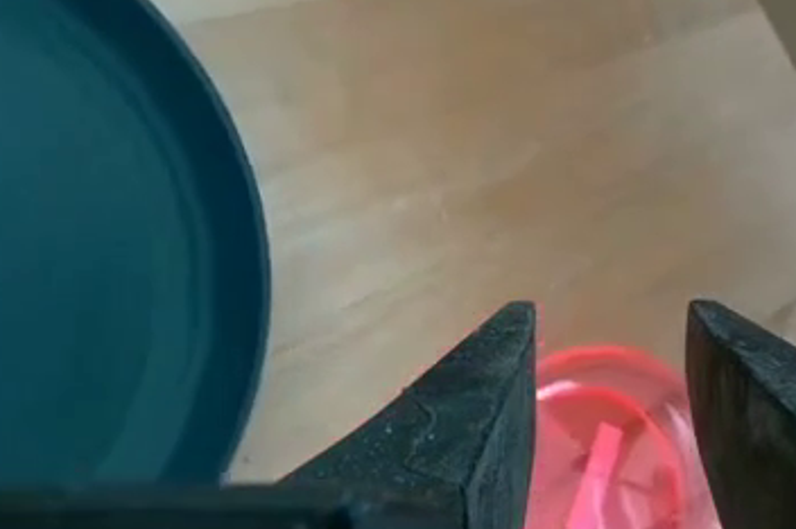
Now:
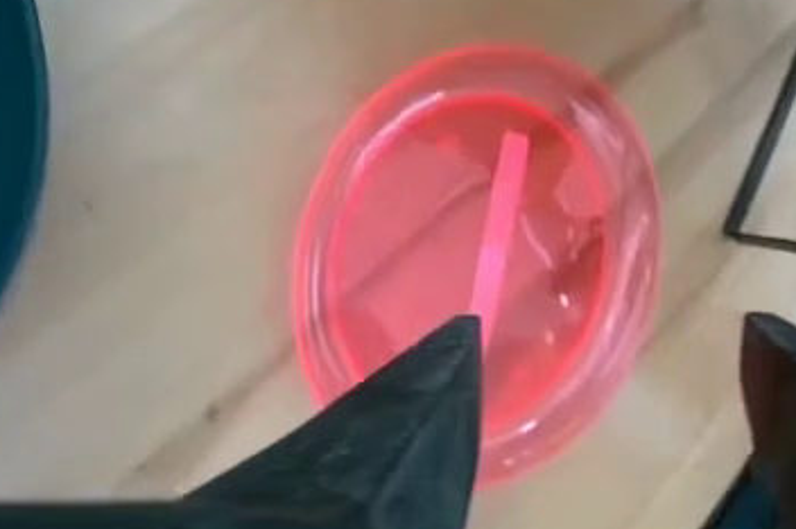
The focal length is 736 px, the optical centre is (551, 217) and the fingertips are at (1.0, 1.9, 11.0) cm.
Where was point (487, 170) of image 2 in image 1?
[582, 455]
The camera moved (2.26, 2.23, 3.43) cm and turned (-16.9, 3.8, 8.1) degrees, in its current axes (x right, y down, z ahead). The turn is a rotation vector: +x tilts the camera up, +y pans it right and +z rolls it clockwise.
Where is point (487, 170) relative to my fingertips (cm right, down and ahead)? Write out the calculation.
Same point in image 1: (582, 455)
Lens distortion: small
With the camera's turn undone = (582, 455) rotated by (16.9, -3.8, -8.1) degrees = (549, 228)
Disparity in x = 549 - 487 = 62 px
Pixels from centre = 549 - 551 = -2 px
Depth = (focal length · move right - pixels from centre · move ahead) / disparity = (736 · 2.26 - (-2) · 3.43) / 62 = (1663.36 - (-6.86)) / 62 = 1670.22 / 62 = 26.9 cm
Right of the camera = (x - centre x) · depth / focal length = (487 - 551) · 26.9 / 736 = -2.3 cm
Down from the camera = (y - centre y) · depth / focal length = (170 - 217) · 26.9 / 736 = -1.7 cm
From the fingertips = (right, down, depth) - fingertips = (-2.3, -1.7, 26.9) - (1.0, 1.9, 11.0) = (-3.3, -3.6, 15.9) cm
Would closing now pinch that exact spot? no
